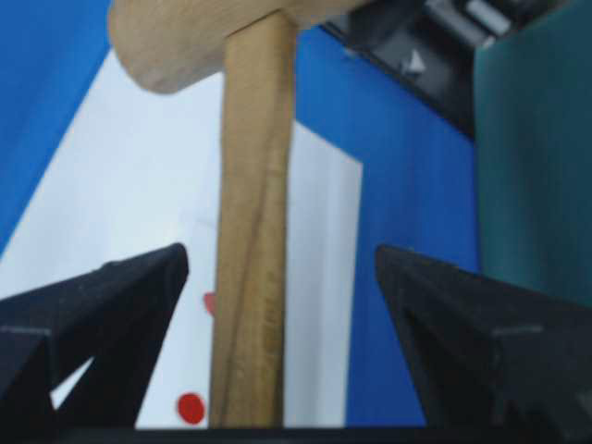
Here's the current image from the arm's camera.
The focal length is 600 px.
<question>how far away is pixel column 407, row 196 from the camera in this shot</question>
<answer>About 54 centimeters from the camera.</answer>
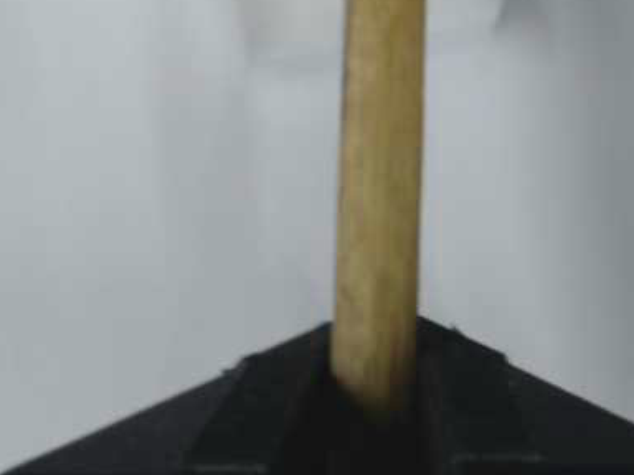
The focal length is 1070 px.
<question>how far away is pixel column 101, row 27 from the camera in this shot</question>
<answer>About 25 centimeters from the camera.</answer>
